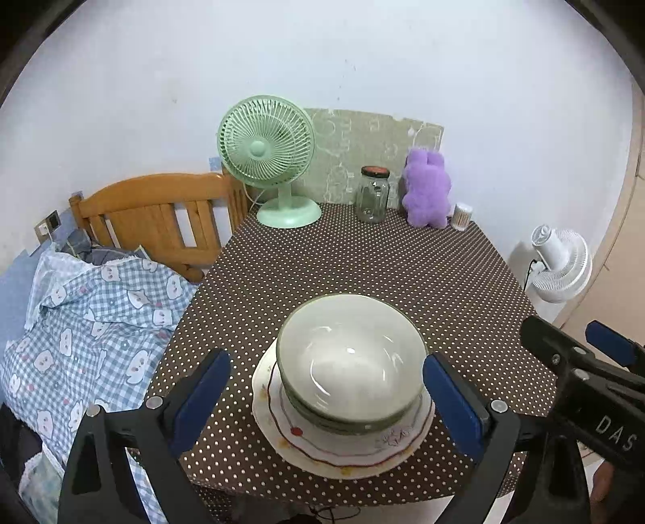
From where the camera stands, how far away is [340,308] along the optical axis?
230 millimetres

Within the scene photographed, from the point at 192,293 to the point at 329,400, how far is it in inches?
28.26

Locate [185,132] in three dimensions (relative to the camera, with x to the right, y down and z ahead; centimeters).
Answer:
(-42.6, -45.1, 56.0)

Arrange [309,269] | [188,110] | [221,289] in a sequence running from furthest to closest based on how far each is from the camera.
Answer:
[188,110] > [309,269] > [221,289]

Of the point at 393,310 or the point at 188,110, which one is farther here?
the point at 188,110

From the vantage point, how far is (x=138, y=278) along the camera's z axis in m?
0.70

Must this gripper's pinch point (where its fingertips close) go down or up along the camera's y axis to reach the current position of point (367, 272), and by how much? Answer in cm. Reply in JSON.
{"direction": "up", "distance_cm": 5.1}

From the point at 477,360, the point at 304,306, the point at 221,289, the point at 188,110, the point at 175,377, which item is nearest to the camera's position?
the point at 304,306

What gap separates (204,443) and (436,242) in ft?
2.04

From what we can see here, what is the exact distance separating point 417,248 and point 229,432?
1.692 feet

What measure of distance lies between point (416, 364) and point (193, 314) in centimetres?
35.1

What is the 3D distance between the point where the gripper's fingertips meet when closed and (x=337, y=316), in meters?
0.10

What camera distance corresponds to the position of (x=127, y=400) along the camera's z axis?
1.210 ft

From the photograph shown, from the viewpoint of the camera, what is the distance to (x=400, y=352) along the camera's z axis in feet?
0.69

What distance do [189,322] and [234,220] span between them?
1.494 feet

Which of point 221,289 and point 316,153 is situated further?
point 316,153

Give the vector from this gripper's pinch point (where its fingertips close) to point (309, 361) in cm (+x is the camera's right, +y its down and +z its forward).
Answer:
(-1.4, 3.4, 7.2)

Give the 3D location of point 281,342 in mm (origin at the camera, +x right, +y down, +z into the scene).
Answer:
(-35, 48, 188)

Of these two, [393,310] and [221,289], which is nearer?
[393,310]

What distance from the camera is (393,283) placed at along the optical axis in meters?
0.45

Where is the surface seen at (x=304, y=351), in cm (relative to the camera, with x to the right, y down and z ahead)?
(-1.8, 6.0, 20.4)

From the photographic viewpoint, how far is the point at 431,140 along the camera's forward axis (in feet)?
1.88

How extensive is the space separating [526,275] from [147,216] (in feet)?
4.52

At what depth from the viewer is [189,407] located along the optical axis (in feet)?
0.22

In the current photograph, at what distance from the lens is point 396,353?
0.698ft

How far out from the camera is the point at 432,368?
0.323ft

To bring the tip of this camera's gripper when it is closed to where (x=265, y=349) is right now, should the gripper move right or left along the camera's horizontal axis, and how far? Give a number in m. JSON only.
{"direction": "left", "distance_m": 0.085}
